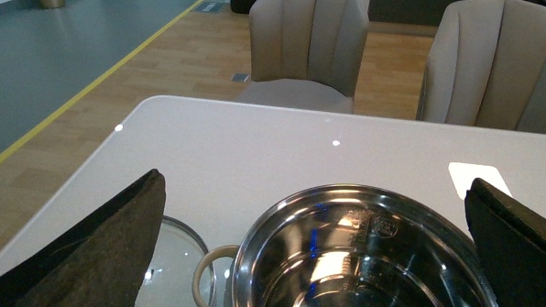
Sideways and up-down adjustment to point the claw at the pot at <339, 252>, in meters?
Jog 0.058 m to the right and 0.275 m down.
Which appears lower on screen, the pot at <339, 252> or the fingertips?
In the camera image, the pot at <339, 252> appears lower than the fingertips.
